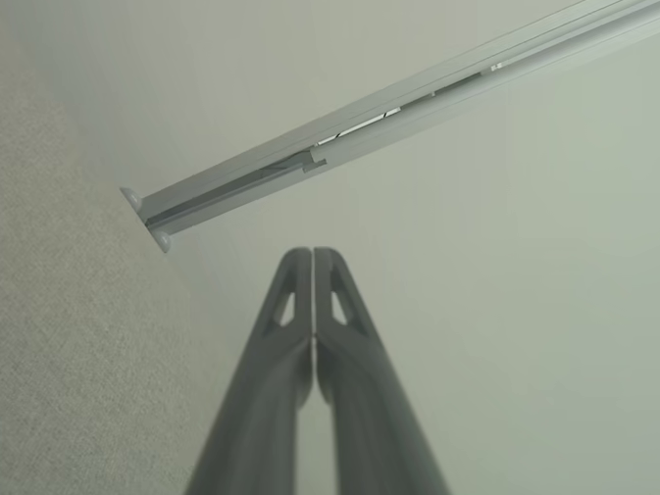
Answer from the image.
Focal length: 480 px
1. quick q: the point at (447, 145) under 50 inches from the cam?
yes
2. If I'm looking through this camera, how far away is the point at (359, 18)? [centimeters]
approx. 46.8 centimeters
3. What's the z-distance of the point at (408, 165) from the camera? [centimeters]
approx. 58.2 centimeters
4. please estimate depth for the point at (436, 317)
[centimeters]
approx. 69.5 centimeters
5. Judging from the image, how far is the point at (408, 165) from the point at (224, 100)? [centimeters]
approx. 23.1 centimeters
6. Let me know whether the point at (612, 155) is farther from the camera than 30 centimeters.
yes
